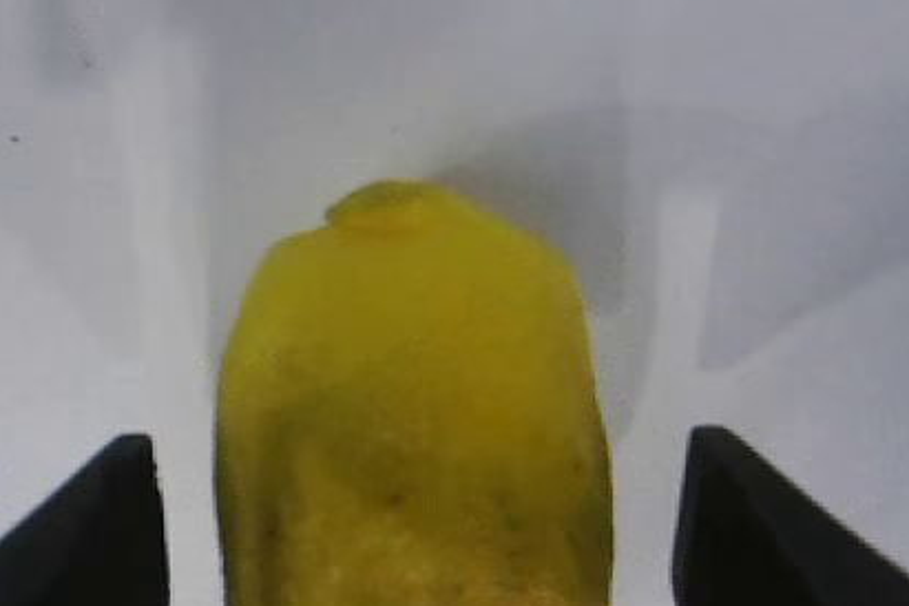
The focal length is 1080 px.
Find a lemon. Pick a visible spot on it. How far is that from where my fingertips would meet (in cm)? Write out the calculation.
Where the fingertips would meet: at (416, 505), depth ≈ 12.1 cm
Lemon: at (412, 549), depth ≈ 9.8 cm
Forward = object depth - fingertip depth = 9.8 - 12.1 = -2.3 cm
Right of the fingertips ≈ 0.0 cm
Down from the fingertips ≈ -0.1 cm
Distance = √(forward² + right² + down²) = √((-2.3)² + 0.0² + (-0.1)²) = 2.3 cm
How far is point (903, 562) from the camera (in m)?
0.148
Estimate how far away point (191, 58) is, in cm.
12.7
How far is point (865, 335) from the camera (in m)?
0.139
